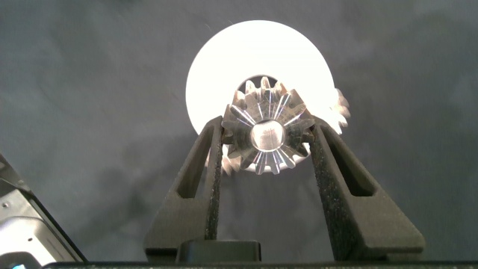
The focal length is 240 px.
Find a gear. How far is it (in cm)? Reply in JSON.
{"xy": [267, 120], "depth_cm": 10.9}
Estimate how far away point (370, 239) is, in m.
0.064
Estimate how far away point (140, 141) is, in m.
0.260
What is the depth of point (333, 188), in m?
0.086
